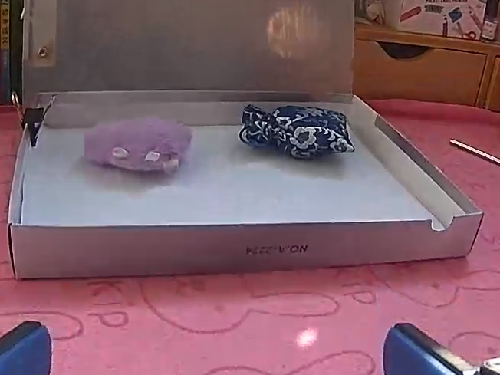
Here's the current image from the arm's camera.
In the camera image, which one lacks the other on its left side: the blue floral pouch or the purple plush heart?
(A) the blue floral pouch
(B) the purple plush heart
Answer: (B) the purple plush heart
Would lifting the purple plush heart straight up in the picture leave it on the right side of the image?
(A) no
(B) yes
Answer: (A) no
